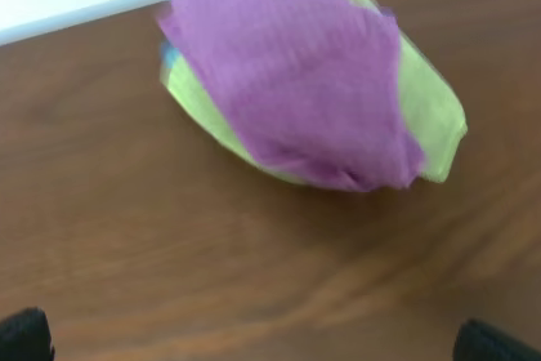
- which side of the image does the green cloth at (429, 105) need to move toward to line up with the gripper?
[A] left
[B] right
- [A]
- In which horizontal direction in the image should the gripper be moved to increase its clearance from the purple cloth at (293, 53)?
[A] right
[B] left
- [B]
